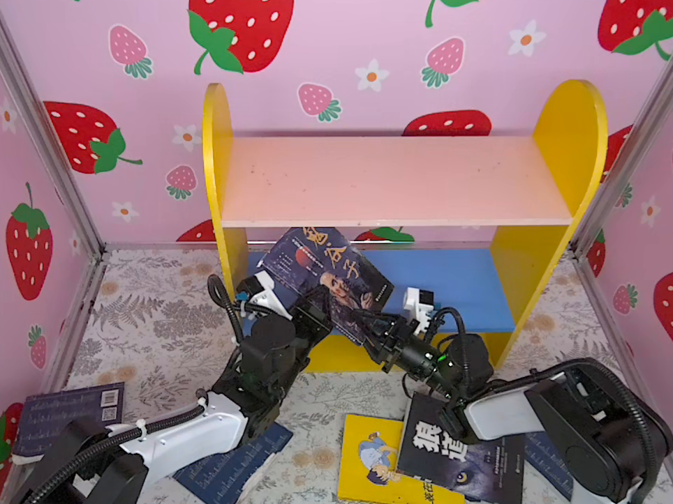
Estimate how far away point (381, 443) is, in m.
0.90
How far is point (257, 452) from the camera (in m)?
0.90
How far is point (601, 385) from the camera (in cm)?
55.6
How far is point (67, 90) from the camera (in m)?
0.97
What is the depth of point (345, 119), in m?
1.02
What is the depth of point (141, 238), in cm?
126.9
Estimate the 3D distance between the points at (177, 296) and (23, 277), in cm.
30.4
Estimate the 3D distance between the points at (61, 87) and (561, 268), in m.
1.14
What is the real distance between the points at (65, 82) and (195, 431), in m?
0.76
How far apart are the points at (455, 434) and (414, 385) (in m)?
0.25
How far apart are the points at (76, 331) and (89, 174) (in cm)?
34.6
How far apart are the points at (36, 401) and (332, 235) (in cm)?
64.0
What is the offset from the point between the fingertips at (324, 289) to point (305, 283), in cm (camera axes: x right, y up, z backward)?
-3.1, 1.0, 1.5
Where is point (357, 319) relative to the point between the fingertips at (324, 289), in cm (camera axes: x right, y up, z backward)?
5.5, -4.9, 0.0
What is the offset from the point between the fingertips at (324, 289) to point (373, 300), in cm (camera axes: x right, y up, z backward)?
8.6, -1.8, -4.1
